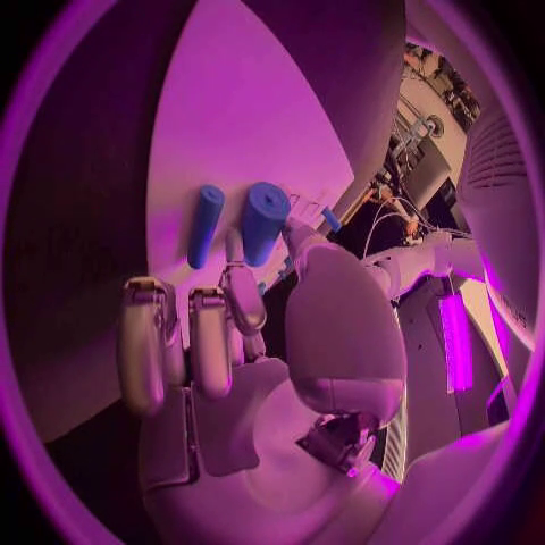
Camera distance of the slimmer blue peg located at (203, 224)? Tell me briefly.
The slimmer blue peg located at (203, 224) sits about 82 millimeters away.
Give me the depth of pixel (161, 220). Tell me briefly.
The camera is 72 millimeters from pixel (161, 220).
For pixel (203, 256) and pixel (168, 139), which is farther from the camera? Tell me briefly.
Farther: pixel (203, 256)
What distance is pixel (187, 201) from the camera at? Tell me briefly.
Close to 78 millimeters.
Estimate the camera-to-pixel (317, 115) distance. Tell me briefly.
Roughly 94 millimeters from the viewpoint.
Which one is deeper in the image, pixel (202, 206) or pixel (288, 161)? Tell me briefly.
Probably pixel (288, 161).
